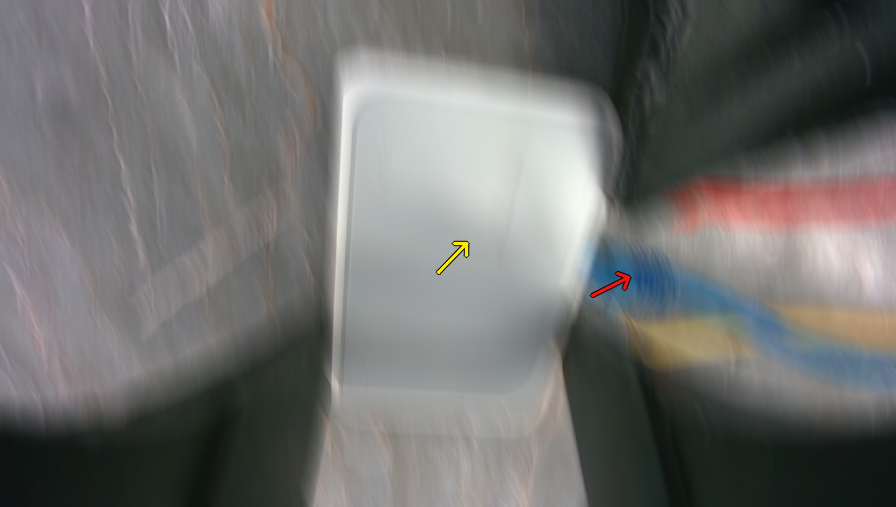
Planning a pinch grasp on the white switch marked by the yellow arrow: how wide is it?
69 mm

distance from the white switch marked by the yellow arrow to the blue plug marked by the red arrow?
53 mm

